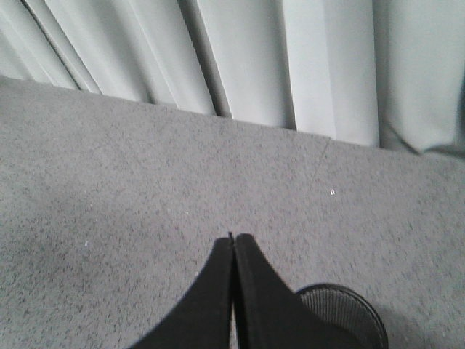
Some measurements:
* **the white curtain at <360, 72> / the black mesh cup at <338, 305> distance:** 11.7 inches
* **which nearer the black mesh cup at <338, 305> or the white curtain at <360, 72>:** the black mesh cup
